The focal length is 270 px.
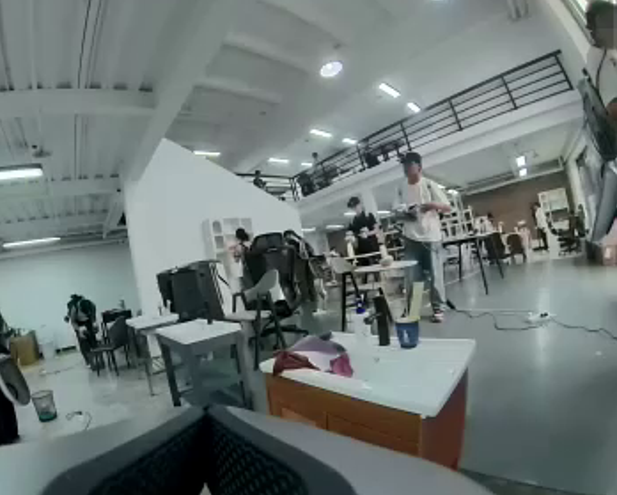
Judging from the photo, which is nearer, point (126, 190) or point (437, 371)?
point (437, 371)

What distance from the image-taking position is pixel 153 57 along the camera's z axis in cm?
166.0

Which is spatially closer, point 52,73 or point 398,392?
point 398,392

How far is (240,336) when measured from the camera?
164.8cm

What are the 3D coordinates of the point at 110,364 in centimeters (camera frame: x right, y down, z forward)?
(-285.7, 177.9, 299.9)

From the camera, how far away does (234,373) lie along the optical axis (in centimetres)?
167.9

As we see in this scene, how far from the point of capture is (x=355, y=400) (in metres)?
0.67

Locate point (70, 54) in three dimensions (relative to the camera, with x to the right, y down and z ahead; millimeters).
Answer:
(-1538, -1505, 1202)

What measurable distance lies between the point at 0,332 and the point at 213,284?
2.41 metres

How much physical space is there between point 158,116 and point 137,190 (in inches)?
61.91

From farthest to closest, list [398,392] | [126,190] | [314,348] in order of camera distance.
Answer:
[126,190], [314,348], [398,392]

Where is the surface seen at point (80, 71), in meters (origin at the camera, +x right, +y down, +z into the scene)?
(-1.601, -1.467, 1.385)

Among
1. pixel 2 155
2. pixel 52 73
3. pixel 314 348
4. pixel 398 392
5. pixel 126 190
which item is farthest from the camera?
pixel 126 190

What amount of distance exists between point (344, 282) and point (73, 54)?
3.11 m

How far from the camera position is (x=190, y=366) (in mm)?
1378

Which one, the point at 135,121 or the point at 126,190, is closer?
the point at 135,121

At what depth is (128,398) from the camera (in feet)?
6.73

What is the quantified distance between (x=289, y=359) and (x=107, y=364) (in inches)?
155.10

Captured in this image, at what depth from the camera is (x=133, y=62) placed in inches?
63.49

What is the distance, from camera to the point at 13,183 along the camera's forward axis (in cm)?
204.9

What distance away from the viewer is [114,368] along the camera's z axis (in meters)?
2.94

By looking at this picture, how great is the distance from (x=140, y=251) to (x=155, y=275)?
396 mm

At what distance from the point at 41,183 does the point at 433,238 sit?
477.2 centimetres
